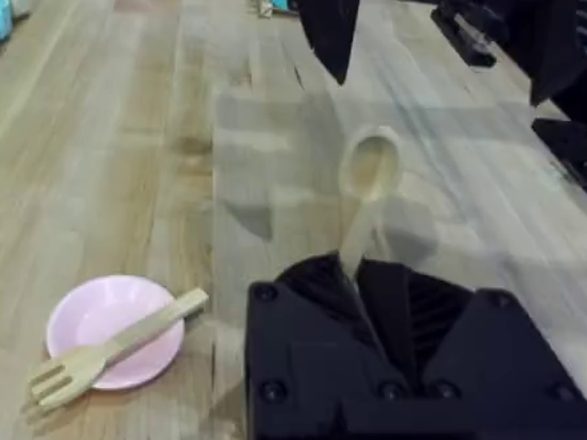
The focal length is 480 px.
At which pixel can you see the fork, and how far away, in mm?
(115, 347), 260 mm

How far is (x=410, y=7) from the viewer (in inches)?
34.25

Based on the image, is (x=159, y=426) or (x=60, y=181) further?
(x=60, y=181)

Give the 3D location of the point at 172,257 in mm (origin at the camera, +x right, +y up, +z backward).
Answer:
(-87, -27, -341)

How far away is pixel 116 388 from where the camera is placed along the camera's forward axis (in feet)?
0.820

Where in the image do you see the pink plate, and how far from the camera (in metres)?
(81, 325), 0.278 metres

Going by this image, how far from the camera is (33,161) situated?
1.261 feet

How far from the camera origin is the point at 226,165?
0.436 meters

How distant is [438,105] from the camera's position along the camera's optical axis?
2.000 feet

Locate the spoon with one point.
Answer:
(366,200)

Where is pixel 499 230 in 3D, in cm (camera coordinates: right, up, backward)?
(17.9, -1.0, -44.9)

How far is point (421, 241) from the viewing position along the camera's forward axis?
1.364 ft

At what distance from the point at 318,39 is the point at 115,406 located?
237 millimetres

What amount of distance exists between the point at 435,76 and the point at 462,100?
6.0 centimetres

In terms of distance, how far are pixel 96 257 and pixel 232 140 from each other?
0.193 m

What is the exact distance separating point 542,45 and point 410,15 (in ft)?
2.070

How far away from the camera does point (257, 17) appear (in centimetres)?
70.9

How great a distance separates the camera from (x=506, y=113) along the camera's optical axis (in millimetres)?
629

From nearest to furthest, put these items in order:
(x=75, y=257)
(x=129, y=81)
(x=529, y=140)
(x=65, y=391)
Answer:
(x=65, y=391), (x=75, y=257), (x=129, y=81), (x=529, y=140)

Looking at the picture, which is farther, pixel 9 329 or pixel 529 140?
pixel 529 140
